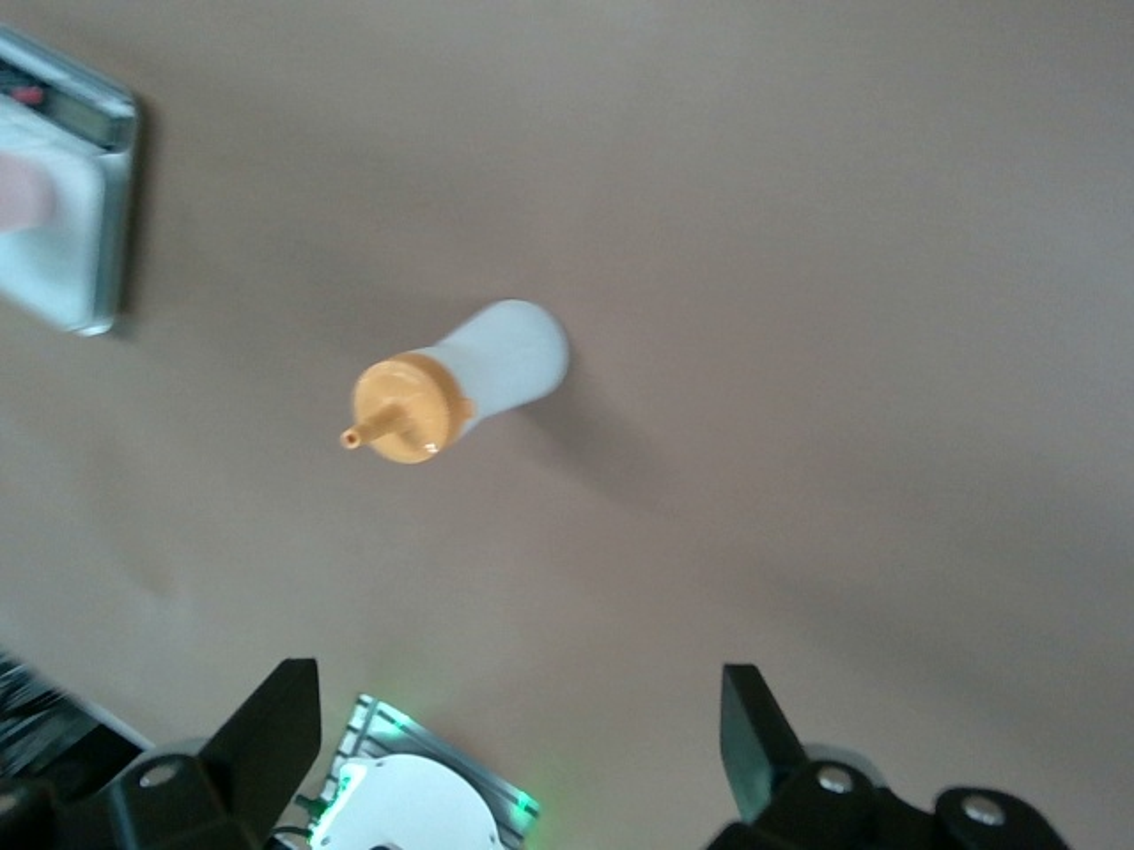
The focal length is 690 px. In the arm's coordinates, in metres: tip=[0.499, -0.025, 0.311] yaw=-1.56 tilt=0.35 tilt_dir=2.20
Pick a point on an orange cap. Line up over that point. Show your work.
Orange cap: at (411, 408)
Where the gripper would land: (686, 376)
Error right in the picture ≈ -0.112 m
Error up in the picture ≈ 0.016 m (measured parallel to the ground, though from here the point appears below the landing spot)
Picture right, in the arm's axes = (cos(yaw), sin(yaw)) = (cos(-1.56), sin(-1.56)) = (0.011, -1.000)
Picture up, in the arm's axes = (-sin(yaw), cos(yaw)) = (1.000, 0.011)
Move = error right × picture right + error up × picture up = -0.112 × (0.011, -1.000) + 0.016 × (1.000, 0.011) = (0.015, 0.112) m
Target = tip + move = (0.499, -0.025) + (0.015, 0.112) = (0.514, 0.087) m
Distance to move = √(0.015² + 0.112²) = 0.113 m
Lined up before the move (within 0.02 m)? 0.113 ≥ 0.02, so no
